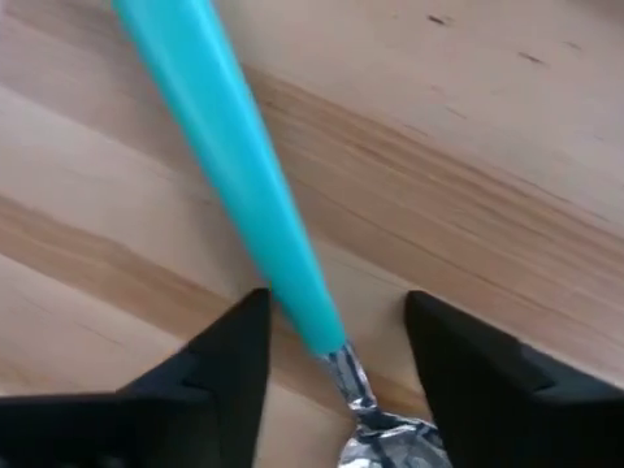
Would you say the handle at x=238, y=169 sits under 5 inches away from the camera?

yes

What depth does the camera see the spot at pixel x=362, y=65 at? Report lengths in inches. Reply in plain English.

3.5 inches, roughly.

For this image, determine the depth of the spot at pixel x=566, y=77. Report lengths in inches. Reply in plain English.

Looks like 3.4 inches.

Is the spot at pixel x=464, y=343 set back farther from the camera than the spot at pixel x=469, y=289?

no

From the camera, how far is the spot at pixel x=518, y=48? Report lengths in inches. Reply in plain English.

About 3.4 inches.

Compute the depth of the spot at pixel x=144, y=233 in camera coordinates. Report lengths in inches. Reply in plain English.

It's about 4.1 inches away.

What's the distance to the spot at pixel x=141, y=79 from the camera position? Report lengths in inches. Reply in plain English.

Looks like 3.7 inches.

